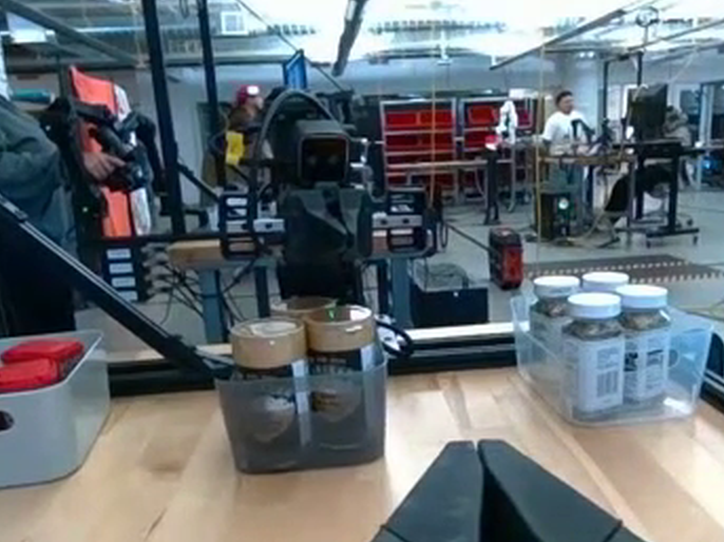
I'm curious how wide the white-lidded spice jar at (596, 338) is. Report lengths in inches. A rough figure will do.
It's about 2 in across.
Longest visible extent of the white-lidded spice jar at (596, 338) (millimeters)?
109 mm end to end.
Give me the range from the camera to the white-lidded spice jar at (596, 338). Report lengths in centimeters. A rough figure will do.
59 cm or so.
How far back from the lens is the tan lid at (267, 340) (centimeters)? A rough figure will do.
52 cm from the camera.
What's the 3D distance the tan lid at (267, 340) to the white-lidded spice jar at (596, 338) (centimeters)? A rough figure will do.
It comes to 28 cm.
